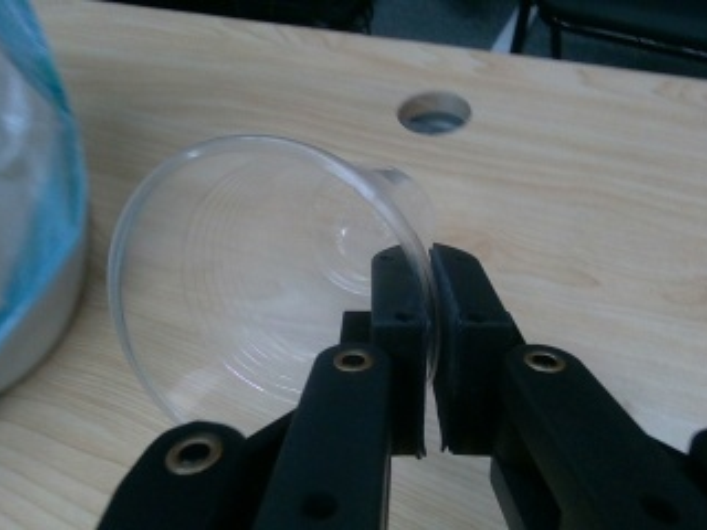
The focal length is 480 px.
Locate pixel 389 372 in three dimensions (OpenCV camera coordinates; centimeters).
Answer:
(0.5, 1.6, 7.0)

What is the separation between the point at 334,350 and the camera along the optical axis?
7.5 centimetres

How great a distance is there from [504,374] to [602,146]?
261 mm

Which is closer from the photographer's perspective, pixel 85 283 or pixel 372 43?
pixel 85 283

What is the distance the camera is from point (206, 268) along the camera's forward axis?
16.3cm

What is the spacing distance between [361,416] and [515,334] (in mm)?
31

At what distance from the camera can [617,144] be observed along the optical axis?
0.922 feet

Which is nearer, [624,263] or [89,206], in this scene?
[624,263]

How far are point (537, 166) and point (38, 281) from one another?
10.27 inches

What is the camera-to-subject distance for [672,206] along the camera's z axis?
247mm

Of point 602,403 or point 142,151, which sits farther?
point 142,151

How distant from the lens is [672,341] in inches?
8.00

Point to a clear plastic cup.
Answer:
[261, 274]

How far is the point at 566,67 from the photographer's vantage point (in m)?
0.336

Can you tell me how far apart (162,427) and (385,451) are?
0.606ft

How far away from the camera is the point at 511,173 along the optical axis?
27.8 centimetres

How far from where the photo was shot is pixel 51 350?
9.54 inches

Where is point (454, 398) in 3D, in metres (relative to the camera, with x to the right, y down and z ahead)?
(0.017, 0.022, 0.079)
